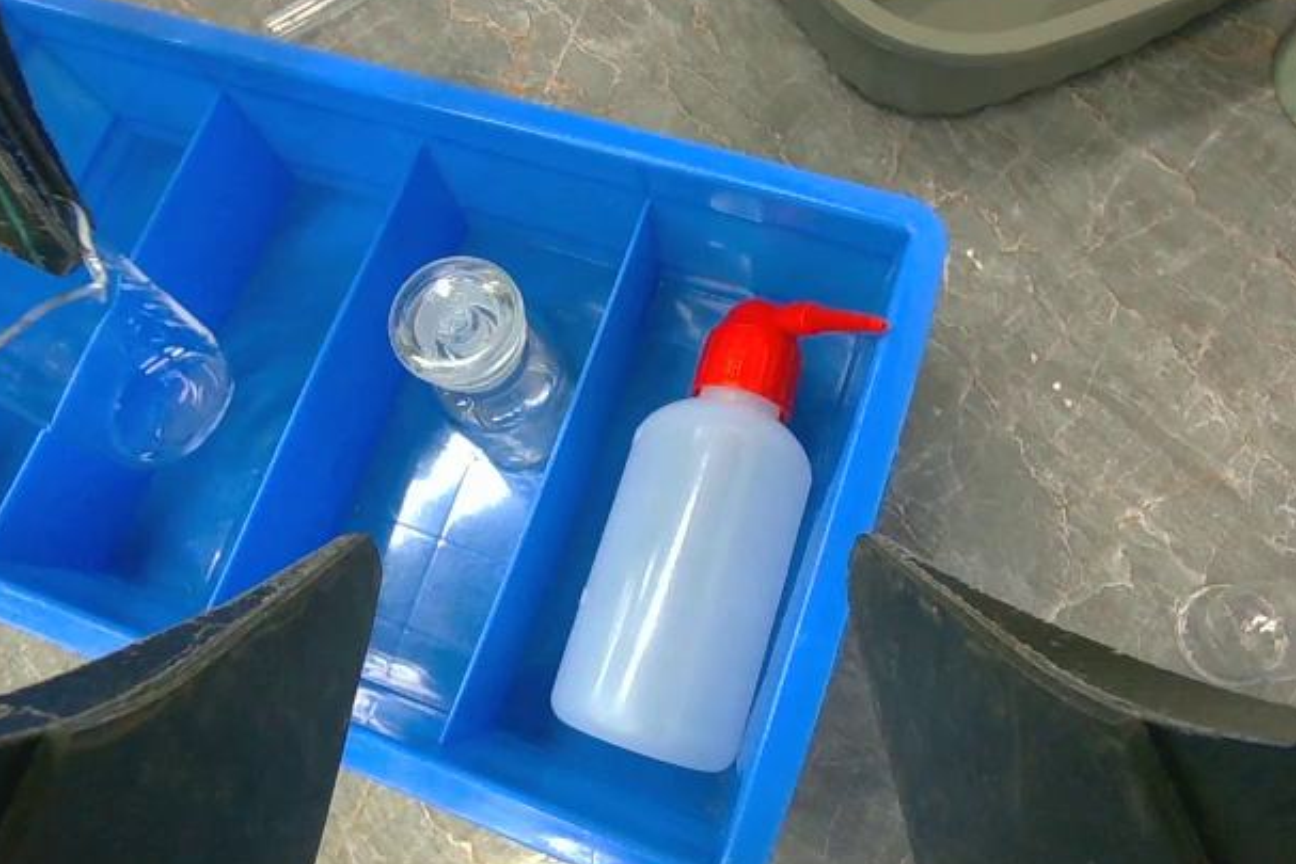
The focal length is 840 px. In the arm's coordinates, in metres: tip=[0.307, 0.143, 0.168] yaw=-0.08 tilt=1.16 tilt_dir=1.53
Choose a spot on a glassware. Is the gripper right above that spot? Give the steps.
Glassware: at (462, 333)
Where the gripper would land: (639, 616)
Gap right in the picture ≈ -0.046 m
Gap up in the picture ≈ 0.074 m
Picture right, in the arm's axes = (cos(yaw), sin(yaw)) = (cos(-0.08), sin(-0.08)) = (0.997, -0.080)
Picture up, in the arm's axes = (-sin(yaw), cos(yaw)) = (0.080, 0.997)
Move = gap right * picture right + gap up * picture up = -0.046 * (0.997, -0.080) + 0.074 * (0.080, 0.997) = (-0.040, 0.077) m
New position = tip + move = (0.307, 0.143) + (-0.040, 0.077) = (0.267, 0.220) m
Distance to move = sqrt((-0.040)^2 + 0.077^2) = 0.087 m
Lined up (within 0.02 m)? 0.087 >= 0.02, so no
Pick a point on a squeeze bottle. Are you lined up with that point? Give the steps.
Squeeze bottle: at (680, 600)
Where the gripper would land: (639, 616)
Gap right in the picture ≈ 0.012 m
Gap up in the picture ≈ 0.005 m
Picture right, in the arm's axes = (cos(yaw), sin(yaw)) = (cos(-0.08), sin(-0.08)) = (0.997, -0.080)
Picture up, in the arm's axes = (-sin(yaw), cos(yaw)) = (0.080, 0.997)
Move = gap right * picture right + gap up * picture up = 0.012 * (0.997, -0.080) + 0.005 * (0.080, 0.997) = (0.012, 0.004) m
New position = tip + move = (0.307, 0.143) + (0.012, 0.004) = (0.319, 0.147) m
Distance to move = sqrt(0.012^2 + 0.004^2) = 0.013 m
Lined up (within 0.02 m)? 0.013 < 0.02, so yes
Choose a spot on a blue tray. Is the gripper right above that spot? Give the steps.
Blue tray: at (280, 180)
Where the gripper would land: (639, 616)
Gap right in the picture ≈ -0.149 m
Gap up in the picture ≈ 0.182 m
Picture right, in the arm's axes = (cos(yaw), sin(yaw)) = (cos(-0.08), sin(-0.08)) = (0.997, -0.080)
Picture up, in the arm's axes = (-sin(yaw), cos(yaw)) = (0.080, 0.997)
Move = gap right * picture right + gap up * picture up = -0.149 * (0.997, -0.080) + 0.182 * (0.080, 0.997) = (-0.134, 0.193) m
New position = tip + move = (0.307, 0.143) + (-0.134, 0.193) = (0.173, 0.336) m
Distance to move = sqrt((-0.134)^2 + 0.193^2) = 0.235 m
Lined up (within 0.02 m)? 0.235 >= 0.02, so no
